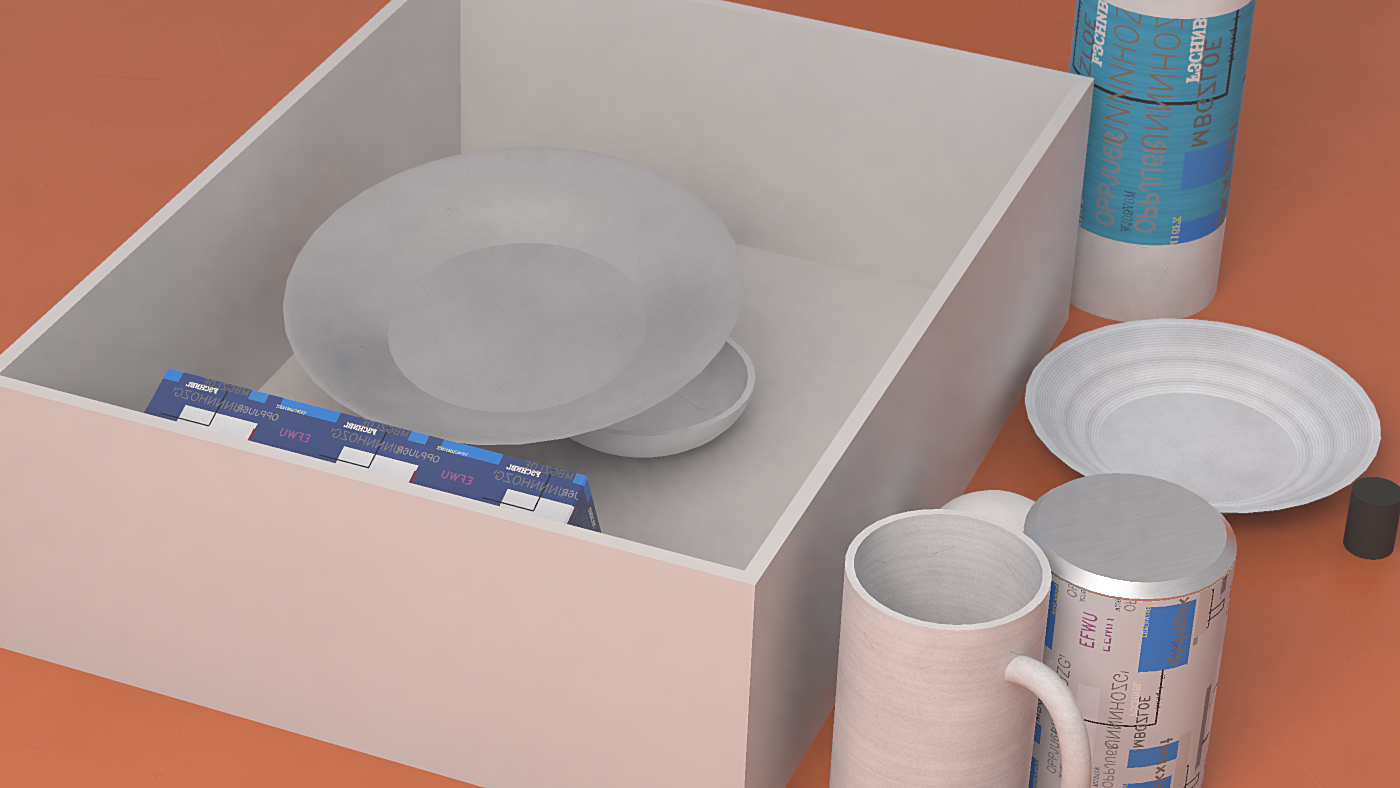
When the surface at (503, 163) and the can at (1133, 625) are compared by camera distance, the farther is the surface at (503, 163).
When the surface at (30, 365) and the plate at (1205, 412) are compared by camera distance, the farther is the plate at (1205, 412).
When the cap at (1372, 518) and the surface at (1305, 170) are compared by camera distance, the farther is the surface at (1305, 170).
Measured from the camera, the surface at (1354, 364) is 1.49m away.
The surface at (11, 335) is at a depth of 1.47m.
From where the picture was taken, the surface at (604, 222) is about 1.40m away.
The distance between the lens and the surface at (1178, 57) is 1.44m.
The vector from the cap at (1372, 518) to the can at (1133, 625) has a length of 0.23m.
